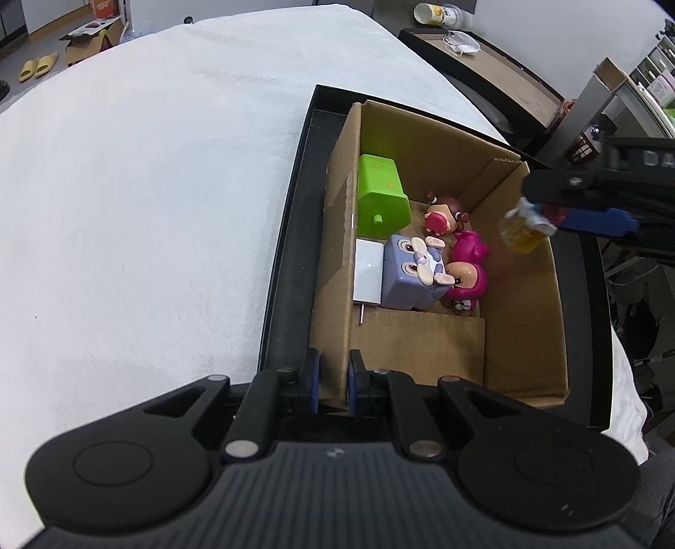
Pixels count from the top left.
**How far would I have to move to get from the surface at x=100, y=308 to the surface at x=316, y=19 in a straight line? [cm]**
About 54.7 cm apart.

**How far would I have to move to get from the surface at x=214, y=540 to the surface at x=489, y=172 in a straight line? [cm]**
About 28.1 cm apart.

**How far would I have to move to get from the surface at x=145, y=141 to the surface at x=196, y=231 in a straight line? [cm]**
About 13.0 cm apart.

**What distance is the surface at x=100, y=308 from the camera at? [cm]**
Maybe 19.3 cm.

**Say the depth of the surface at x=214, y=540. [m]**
About 0.033 m.

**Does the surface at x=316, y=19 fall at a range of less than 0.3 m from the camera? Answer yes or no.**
no

